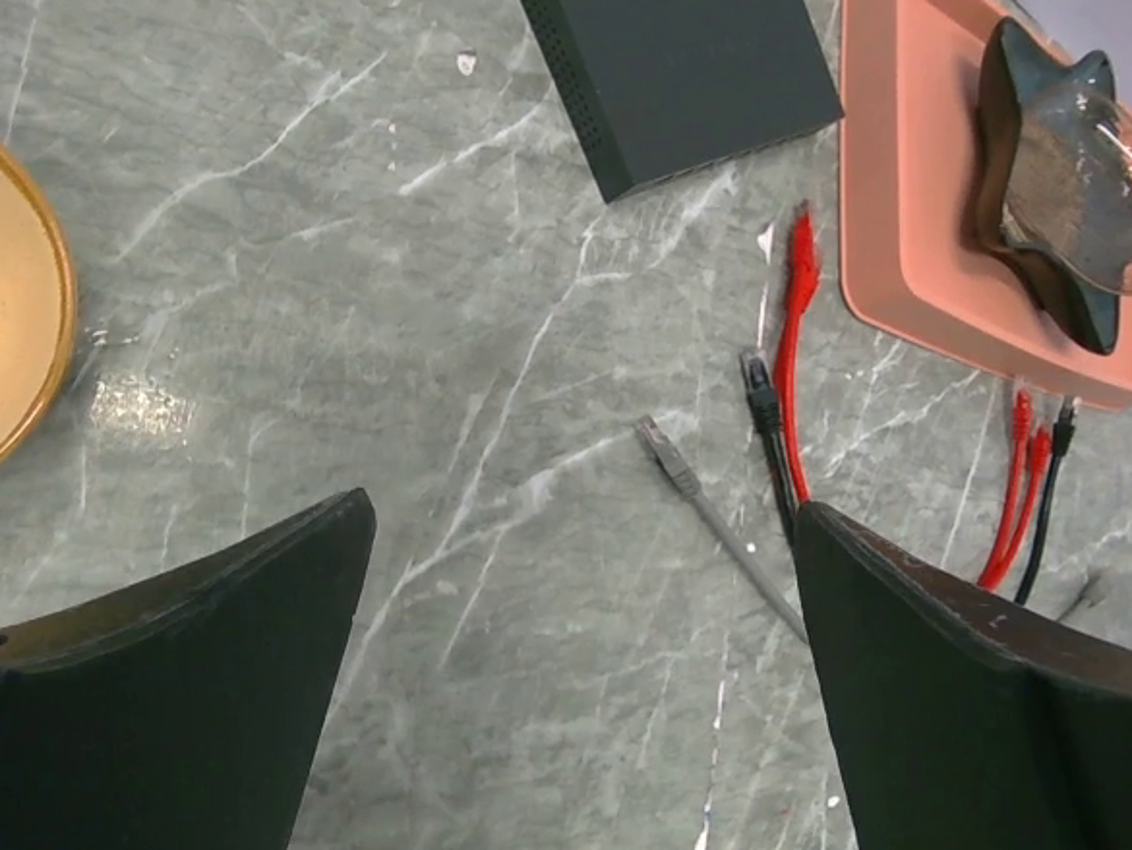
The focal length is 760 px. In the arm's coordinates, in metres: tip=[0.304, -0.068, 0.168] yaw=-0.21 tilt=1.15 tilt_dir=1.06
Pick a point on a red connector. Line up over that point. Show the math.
Red connector: pixel (802, 283)
Spot straight below the gripper: (361, 531)
Offset right in the picture ≈ 0.210 m
Offset up in the picture ≈ 0.135 m
Picture right, in the arm's axes = (cos(yaw), sin(yaw)) = (cos(-0.21), sin(-0.21)) = (0.978, -0.208)
Picture up, in the arm's axes = (-sin(yaw), cos(yaw)) = (0.208, 0.978)
Move = offset right × picture right + offset up × picture up = 0.210 × (0.978, -0.208) + 0.135 × (0.208, 0.978) = (0.233, 0.088) m
Target = tip + move = (0.304, -0.068) + (0.233, 0.088) = (0.537, 0.020) m
Length of the move = √(0.233² + 0.088²) = 0.249 m
Lined up before the move (within 0.02 m)? 0.249 ≥ 0.02, so no
